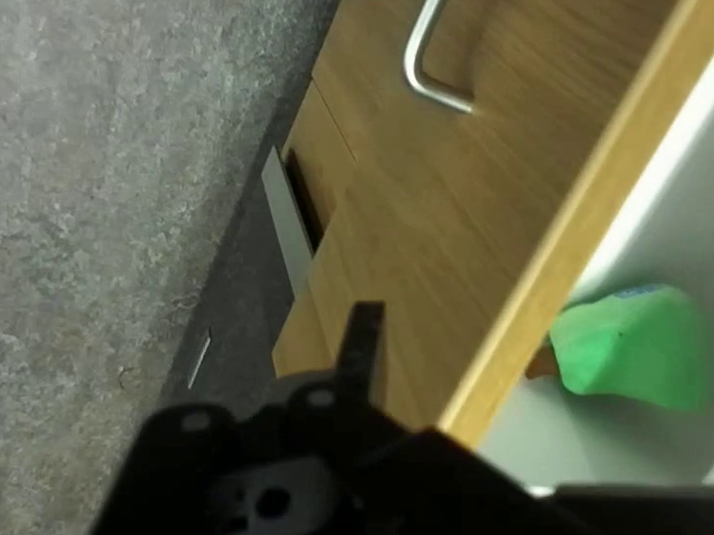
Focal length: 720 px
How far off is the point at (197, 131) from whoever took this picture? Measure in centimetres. Roughly 102.8 cm.
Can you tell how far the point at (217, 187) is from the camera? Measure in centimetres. Roughly 108.2 cm.
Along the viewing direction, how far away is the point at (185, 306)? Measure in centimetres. Roughly 118.8 cm.
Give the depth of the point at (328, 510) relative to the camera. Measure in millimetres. Roughly 120 mm.
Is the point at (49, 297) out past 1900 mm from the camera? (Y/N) N.
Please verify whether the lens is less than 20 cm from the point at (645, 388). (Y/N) N.
